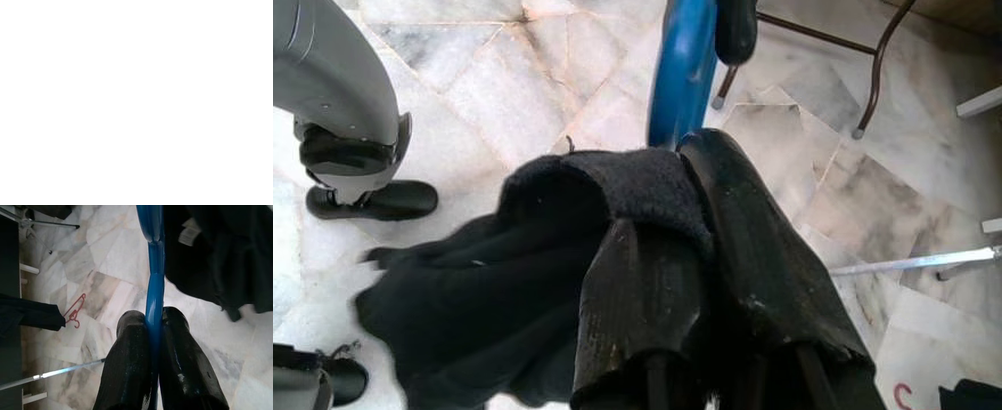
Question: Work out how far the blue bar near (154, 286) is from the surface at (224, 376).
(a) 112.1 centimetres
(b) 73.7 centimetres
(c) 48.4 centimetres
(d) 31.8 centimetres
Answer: b

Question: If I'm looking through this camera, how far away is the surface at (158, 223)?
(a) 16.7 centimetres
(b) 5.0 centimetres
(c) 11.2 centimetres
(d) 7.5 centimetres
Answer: d

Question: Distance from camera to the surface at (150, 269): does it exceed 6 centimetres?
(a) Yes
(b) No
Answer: a

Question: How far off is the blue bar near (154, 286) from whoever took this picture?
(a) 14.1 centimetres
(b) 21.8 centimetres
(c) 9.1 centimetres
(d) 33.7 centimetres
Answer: c

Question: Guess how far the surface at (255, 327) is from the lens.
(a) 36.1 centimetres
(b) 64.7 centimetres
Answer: b

